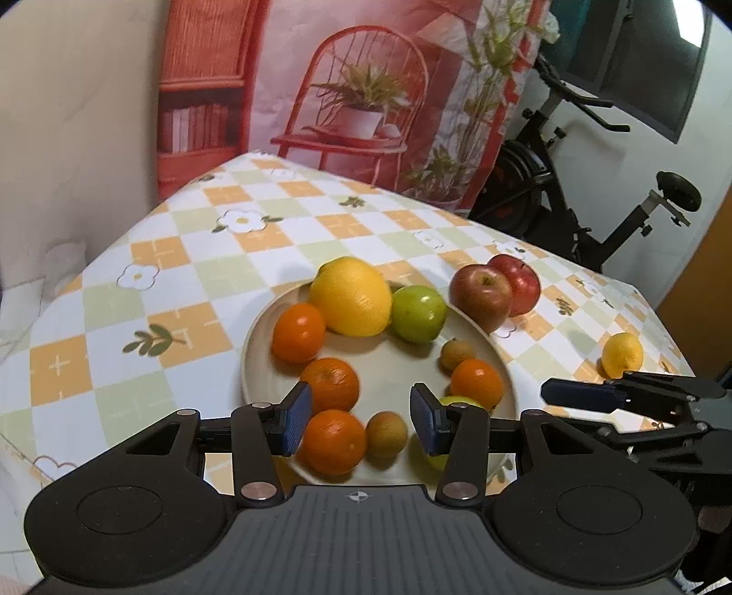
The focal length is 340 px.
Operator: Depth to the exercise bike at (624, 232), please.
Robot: 0.977 m
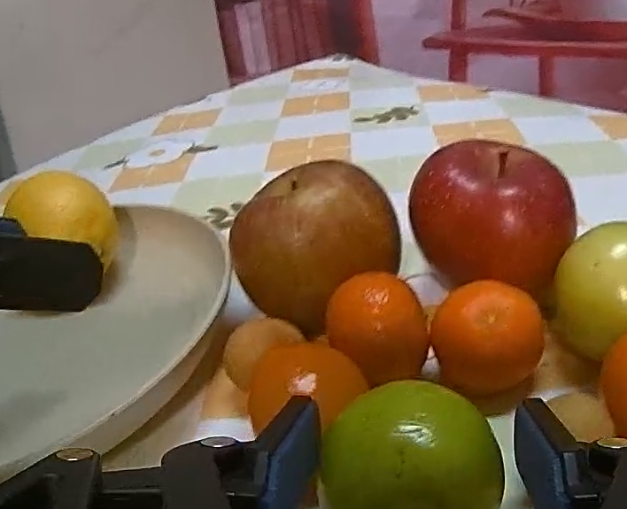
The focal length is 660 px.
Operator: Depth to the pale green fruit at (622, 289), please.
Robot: 0.198 m
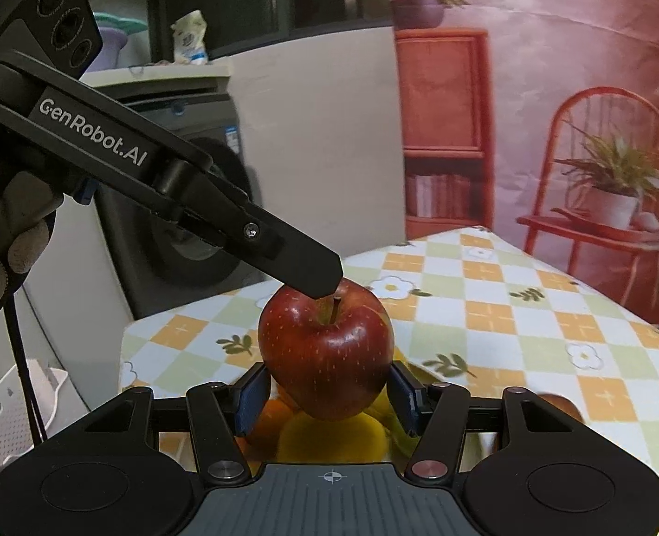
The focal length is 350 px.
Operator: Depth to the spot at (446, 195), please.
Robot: 0.760 m
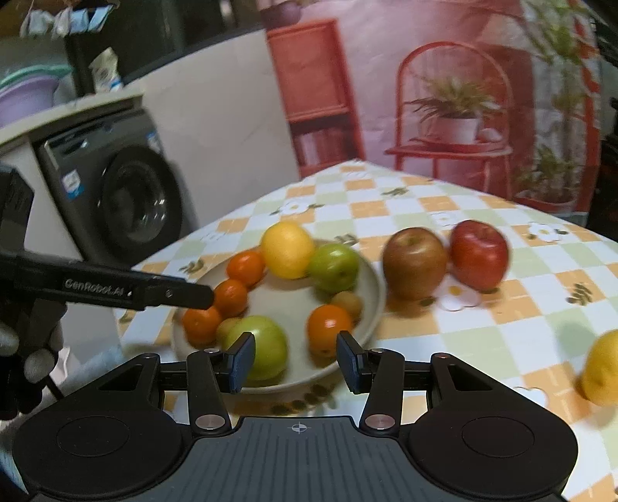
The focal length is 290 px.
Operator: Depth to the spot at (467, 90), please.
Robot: 0.628 m
